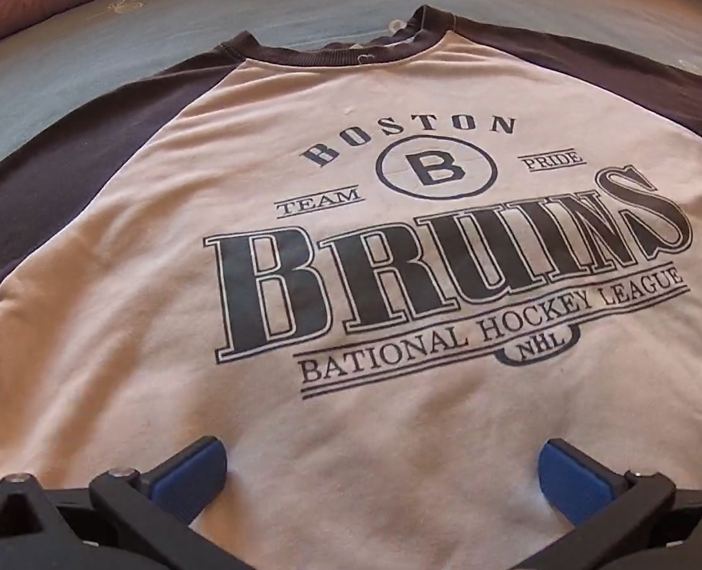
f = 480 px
(1) Which has more distance from the camera: point (124, 116) or point (108, 503)?
Solution: Point (124, 116) is further away.
(2) Estimate the camera's range to point (287, 333).
Solution: I'd say 0.173 metres.
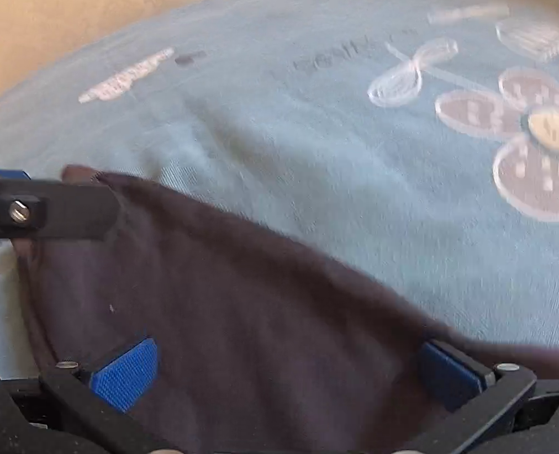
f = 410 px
(3) Which has more distance from the camera: point (309, 13) or point (277, 223)?
Solution: Point (309, 13) is further away.
(4) Estimate the camera's range to point (379, 30).
Solution: I'd say 0.462 metres.
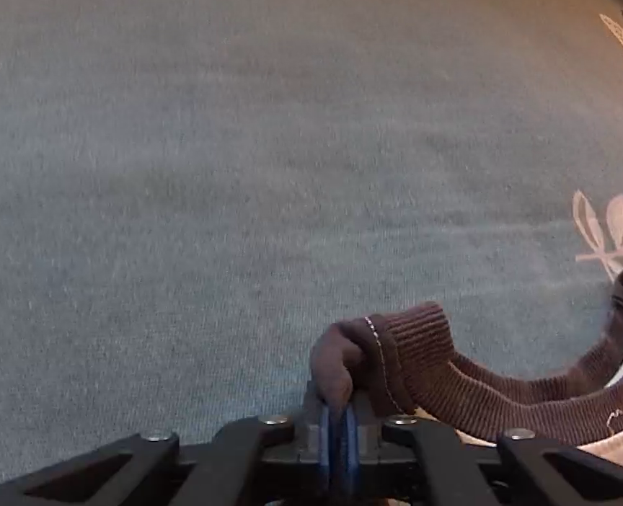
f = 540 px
(5) Which has more distance from the camera: point (531, 123) or point (563, 335)?
Solution: Point (531, 123) is further away.
(6) Estimate the camera's range to point (228, 2).
Solution: I'd say 0.274 metres.
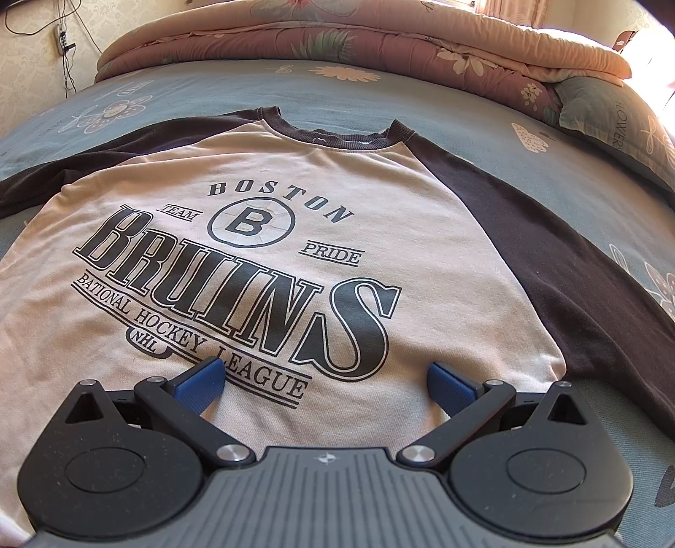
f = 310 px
(7) Which has more distance from the camera: point (258, 220) or point (290, 262)?
Solution: Point (258, 220) is further away.
(8) Estimate the camera's range to point (160, 256).
Solution: I'd say 0.187 metres.
